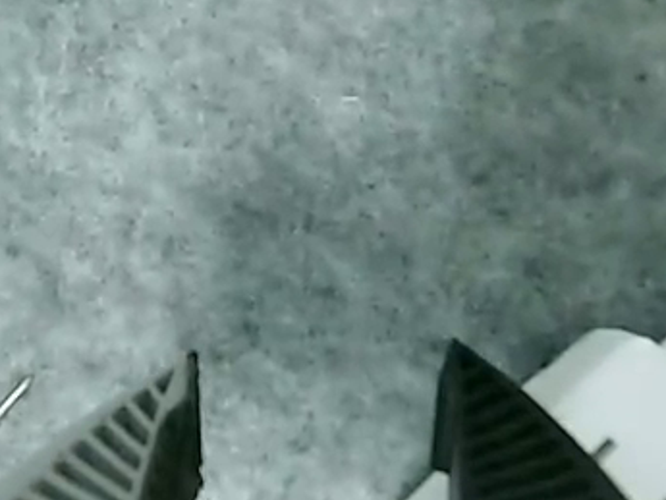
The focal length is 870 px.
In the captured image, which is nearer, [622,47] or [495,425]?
[495,425]

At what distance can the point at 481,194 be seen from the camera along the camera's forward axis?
13.9 centimetres

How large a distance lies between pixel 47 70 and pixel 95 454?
6.5 cm

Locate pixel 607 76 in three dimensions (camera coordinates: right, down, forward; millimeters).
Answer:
(42, -27, 137)

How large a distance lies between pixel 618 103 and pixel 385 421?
0.062 meters

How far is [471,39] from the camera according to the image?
136 millimetres

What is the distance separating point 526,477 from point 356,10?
0.075 metres

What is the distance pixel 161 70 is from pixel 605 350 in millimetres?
80

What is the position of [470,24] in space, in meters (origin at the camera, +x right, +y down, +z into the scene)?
(0.021, -0.035, 0.136)

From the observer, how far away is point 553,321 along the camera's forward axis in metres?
0.142

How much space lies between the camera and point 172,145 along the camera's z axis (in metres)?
0.137

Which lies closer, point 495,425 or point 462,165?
point 495,425

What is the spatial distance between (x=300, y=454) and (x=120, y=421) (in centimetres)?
4.3

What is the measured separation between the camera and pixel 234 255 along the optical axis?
139 mm

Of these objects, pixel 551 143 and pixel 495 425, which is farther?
pixel 551 143

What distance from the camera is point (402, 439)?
14.3cm

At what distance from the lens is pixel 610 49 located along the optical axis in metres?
0.137

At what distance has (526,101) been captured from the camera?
13.7cm

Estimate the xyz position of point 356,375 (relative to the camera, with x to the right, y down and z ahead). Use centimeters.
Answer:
(0.4, 2.0, 14.2)

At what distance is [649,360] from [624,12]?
53 mm

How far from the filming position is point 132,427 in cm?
10.6
